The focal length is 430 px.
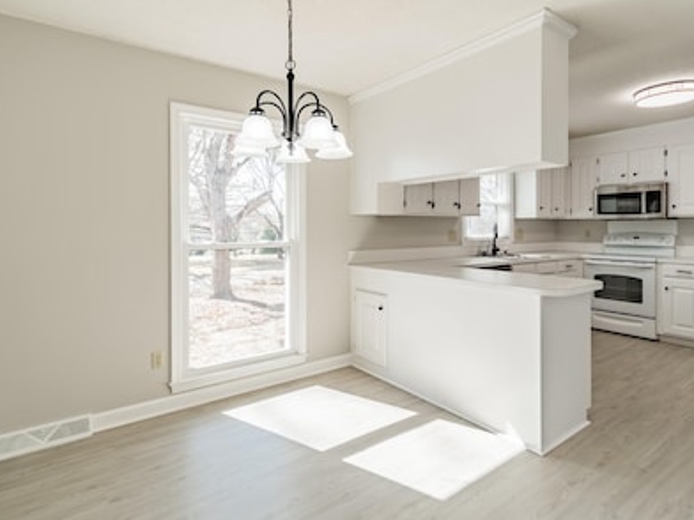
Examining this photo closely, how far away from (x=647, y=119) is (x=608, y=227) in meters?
1.59

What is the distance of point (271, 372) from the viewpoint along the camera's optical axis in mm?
3637

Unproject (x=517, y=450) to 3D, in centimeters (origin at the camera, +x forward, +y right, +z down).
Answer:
(253, 100, 109)

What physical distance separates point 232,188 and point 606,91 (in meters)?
3.36

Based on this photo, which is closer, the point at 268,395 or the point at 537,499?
the point at 537,499

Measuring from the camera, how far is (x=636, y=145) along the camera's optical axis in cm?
491

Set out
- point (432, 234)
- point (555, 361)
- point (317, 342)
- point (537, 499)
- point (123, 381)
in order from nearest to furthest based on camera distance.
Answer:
point (537, 499) < point (555, 361) < point (123, 381) < point (317, 342) < point (432, 234)

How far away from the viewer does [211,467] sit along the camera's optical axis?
2.47 metres

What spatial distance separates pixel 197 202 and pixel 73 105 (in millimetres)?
964

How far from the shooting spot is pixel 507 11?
2290mm

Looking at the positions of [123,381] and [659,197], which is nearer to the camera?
[123,381]

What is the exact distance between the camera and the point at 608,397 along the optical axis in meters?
3.22

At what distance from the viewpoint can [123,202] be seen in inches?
115

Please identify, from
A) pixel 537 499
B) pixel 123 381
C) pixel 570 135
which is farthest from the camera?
pixel 570 135

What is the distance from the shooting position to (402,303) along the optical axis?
3479mm

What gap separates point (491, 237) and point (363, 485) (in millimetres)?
3754

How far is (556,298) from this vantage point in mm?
2487

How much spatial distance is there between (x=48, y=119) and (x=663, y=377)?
16.2ft

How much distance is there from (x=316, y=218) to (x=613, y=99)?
3052mm

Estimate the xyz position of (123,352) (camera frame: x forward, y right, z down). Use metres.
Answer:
(3.01, -1.48, 0.60)

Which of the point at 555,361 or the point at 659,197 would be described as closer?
the point at 555,361

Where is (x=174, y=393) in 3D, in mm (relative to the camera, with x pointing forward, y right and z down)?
(3213, -1211, 934)

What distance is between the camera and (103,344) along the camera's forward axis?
9.63 feet
